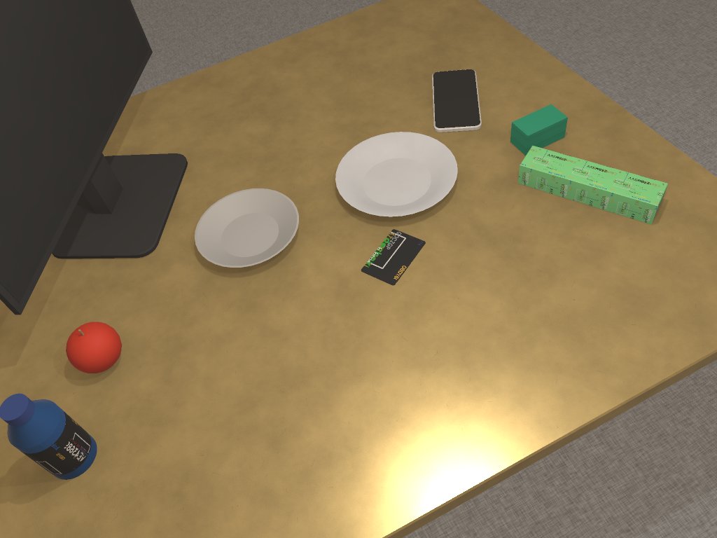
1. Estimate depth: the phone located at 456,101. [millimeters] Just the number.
1045
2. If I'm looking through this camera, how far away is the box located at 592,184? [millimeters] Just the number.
853
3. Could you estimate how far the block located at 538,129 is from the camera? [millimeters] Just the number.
929
